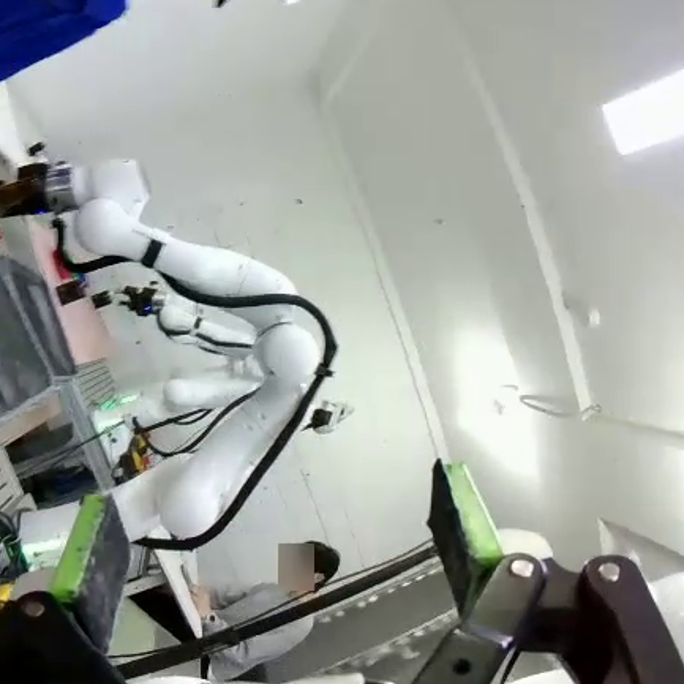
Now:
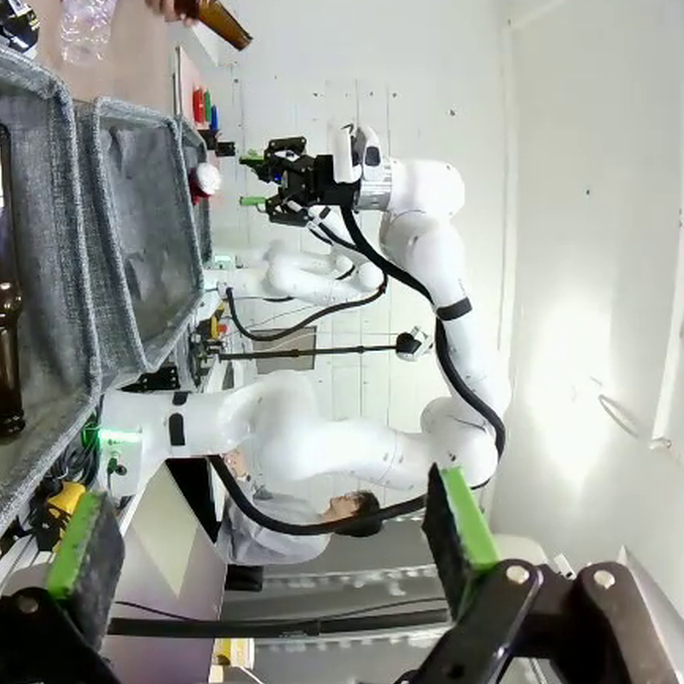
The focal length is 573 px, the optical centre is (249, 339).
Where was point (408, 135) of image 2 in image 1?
[266, 236]
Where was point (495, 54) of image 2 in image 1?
[320, 133]
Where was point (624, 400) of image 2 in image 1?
[542, 389]
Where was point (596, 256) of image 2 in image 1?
[467, 274]
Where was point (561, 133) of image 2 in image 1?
[398, 179]
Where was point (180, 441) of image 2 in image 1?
hidden
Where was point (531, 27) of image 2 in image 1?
[342, 95]
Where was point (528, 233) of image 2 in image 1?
[404, 281]
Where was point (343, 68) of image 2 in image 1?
[189, 194]
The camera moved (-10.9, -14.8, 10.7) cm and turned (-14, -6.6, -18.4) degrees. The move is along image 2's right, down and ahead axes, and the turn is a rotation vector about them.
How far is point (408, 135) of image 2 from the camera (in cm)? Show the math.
Same point in image 1: (266, 236)
Lens distortion: too large to triangulate
Estimated depth ≈ 322.2 cm
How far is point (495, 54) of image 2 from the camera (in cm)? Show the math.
Same point in image 1: (320, 133)
Lens distortion: too large to triangulate
Estimated depth ≈ 297.8 cm
